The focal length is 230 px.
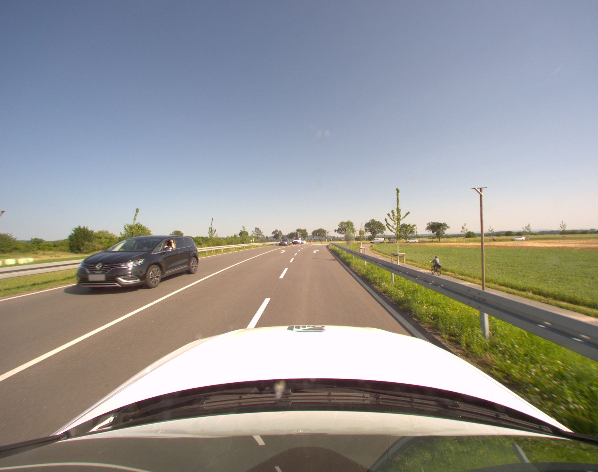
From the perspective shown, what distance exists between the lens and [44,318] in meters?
4.56

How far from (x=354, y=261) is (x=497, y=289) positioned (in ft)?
32.4

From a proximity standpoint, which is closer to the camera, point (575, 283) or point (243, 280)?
point (243, 280)

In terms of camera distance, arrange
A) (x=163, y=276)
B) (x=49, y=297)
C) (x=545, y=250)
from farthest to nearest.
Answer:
(x=545, y=250) > (x=163, y=276) > (x=49, y=297)

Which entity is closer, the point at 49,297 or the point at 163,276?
the point at 49,297

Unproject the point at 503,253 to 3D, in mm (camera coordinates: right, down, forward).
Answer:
(31144, 2669, 34757)

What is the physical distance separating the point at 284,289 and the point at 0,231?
1251 cm

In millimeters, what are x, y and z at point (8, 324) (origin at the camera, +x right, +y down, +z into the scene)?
(-5267, 1596, 4279)

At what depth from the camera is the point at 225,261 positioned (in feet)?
52.2

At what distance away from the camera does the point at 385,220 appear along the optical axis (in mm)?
14954

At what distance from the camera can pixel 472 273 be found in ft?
63.3

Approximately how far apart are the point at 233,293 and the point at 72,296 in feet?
14.2

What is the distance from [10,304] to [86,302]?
5.54ft

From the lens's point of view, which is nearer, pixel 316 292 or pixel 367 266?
pixel 316 292

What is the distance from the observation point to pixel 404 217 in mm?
13398

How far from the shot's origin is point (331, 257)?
58.2 ft

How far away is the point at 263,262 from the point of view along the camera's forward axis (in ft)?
49.4

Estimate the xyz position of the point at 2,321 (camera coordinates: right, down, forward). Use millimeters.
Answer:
(-5638, 1609, 4490)

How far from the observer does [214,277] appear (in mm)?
9412

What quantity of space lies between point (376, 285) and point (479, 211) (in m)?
4.07

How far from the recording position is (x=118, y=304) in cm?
545

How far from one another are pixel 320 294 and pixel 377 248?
55.9 meters

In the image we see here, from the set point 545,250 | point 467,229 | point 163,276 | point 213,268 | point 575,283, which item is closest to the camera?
point 163,276
